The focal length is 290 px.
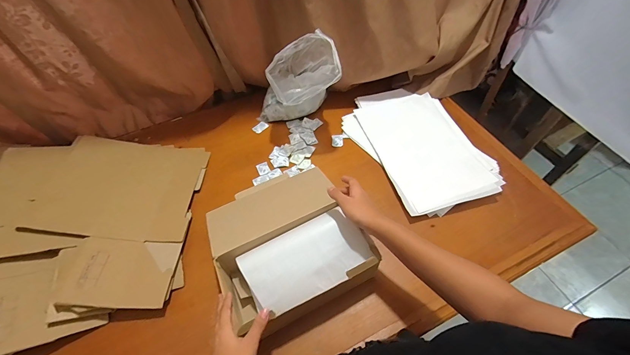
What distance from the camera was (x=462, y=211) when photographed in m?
0.64

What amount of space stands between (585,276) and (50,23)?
6.723 ft

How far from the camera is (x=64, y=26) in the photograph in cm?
58.8

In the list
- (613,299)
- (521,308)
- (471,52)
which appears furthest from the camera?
(613,299)

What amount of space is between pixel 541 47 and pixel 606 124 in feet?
0.98

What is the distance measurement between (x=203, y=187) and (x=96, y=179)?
0.24 metres

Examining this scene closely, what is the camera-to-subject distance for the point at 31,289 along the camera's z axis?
0.53 m

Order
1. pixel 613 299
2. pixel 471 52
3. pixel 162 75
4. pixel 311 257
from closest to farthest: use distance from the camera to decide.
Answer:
pixel 311 257 < pixel 162 75 < pixel 471 52 < pixel 613 299

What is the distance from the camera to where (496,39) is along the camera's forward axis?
0.83 meters

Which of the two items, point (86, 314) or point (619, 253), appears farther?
point (619, 253)

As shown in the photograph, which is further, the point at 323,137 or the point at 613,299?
the point at 613,299

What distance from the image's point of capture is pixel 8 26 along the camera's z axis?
56.5 cm

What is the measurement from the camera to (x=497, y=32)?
0.81m

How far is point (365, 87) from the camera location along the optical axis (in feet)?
2.93

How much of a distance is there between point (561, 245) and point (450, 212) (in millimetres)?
238

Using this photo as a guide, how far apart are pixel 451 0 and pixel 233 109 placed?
26.65 inches

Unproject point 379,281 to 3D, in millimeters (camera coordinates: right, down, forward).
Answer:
(128, 207, 571)

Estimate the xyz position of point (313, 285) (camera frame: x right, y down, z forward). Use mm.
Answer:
(-3, 191, 510)

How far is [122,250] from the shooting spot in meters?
0.59

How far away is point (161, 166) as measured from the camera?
73.3 centimetres

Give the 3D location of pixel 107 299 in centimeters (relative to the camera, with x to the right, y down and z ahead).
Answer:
(-38.1, 22.4, 52.9)

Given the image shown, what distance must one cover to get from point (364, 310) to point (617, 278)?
1496 millimetres

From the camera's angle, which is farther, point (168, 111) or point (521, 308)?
point (168, 111)
